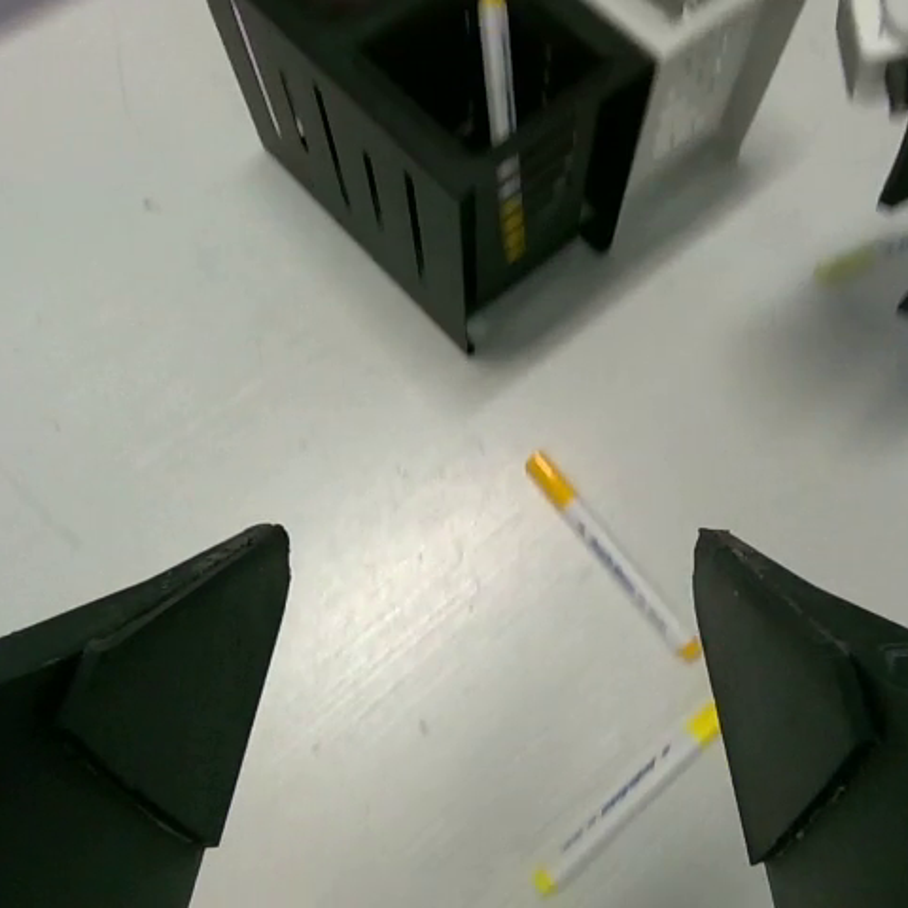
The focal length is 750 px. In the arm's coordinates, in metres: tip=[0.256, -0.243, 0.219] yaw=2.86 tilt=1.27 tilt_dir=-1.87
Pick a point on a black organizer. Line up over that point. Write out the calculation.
Black organizer: at (366, 89)
Going straight down, the gripper lands at: (478, 665)
Offset right in the picture ≈ -0.051 m
Offset up in the picture ≈ 0.206 m
Picture right, in the arm's axes = (cos(yaw), sin(yaw)) = (cos(2.86), sin(2.86)) = (-0.961, 0.278)
Picture up, in the arm's axes = (-sin(yaw), cos(yaw)) = (-0.278, -0.961)
Move = offset right × picture right + offset up × picture up = -0.051 × (-0.961, 0.278) + 0.206 × (-0.278, -0.961) = (-0.008, -0.212) m
New position = tip + move = (0.256, -0.243) + (-0.008, -0.212) = (0.248, -0.455) m
Length of the move = √((-0.008)² + (-0.212)²) = 0.212 m
Lined up already (within 0.02 m)? 0.212 ≥ 0.02, so no
